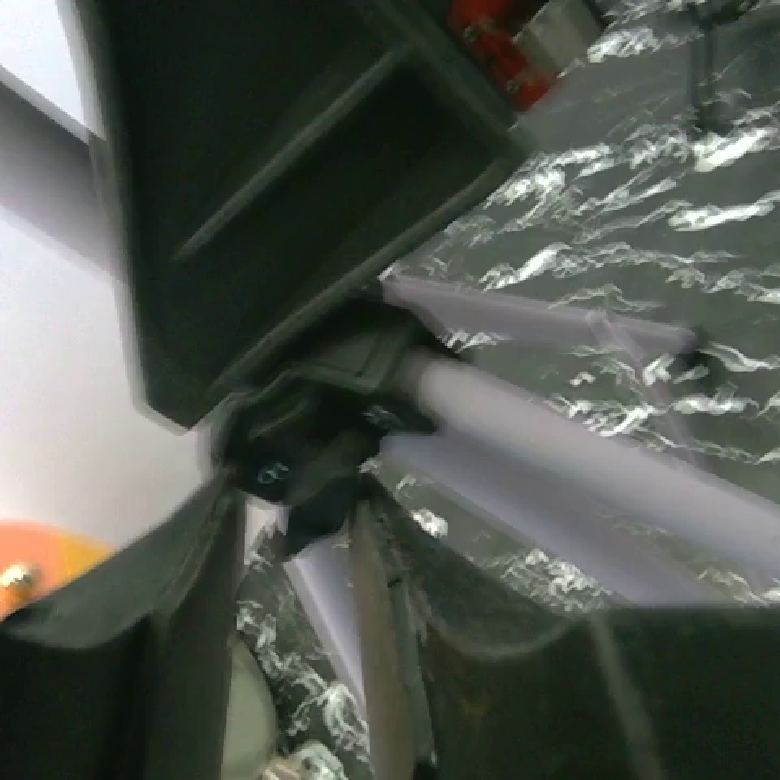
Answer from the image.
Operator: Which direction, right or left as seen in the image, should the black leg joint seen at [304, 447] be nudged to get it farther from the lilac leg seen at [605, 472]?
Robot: left
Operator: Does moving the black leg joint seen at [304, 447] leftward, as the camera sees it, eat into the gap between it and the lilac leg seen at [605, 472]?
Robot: no
